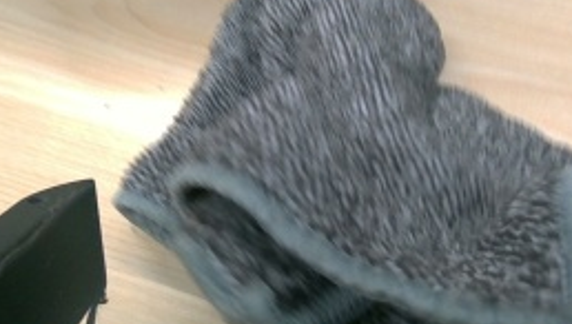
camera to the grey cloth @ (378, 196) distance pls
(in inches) 4.8in
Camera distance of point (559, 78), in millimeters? 188mm
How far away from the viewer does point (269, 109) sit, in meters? 0.126m
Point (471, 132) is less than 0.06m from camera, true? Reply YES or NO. NO
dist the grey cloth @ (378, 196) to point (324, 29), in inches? 2.4in
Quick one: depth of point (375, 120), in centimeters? 13.3cm
